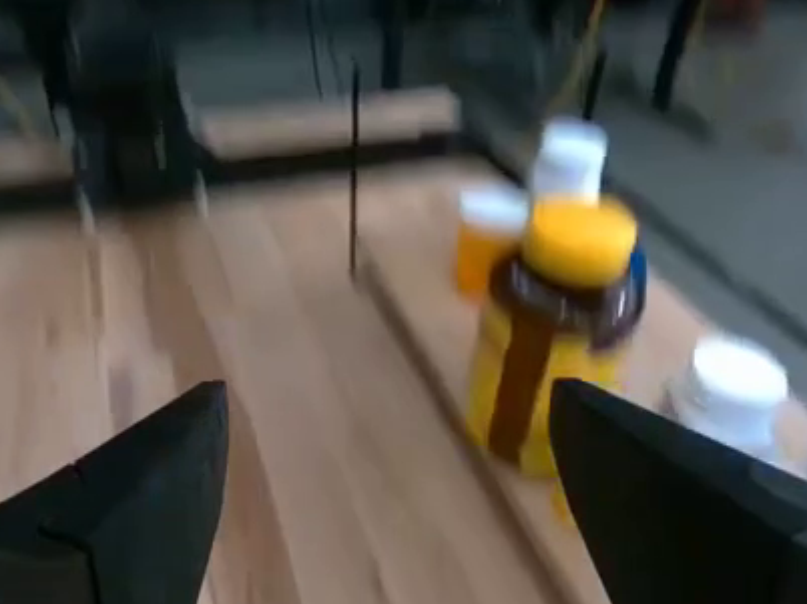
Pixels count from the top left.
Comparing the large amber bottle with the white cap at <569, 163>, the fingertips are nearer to the large amber bottle.
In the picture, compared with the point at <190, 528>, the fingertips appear higher.
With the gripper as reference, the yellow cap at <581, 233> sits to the right.
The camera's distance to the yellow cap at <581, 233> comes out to 276 mm.
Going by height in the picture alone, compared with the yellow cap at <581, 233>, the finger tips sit lower.
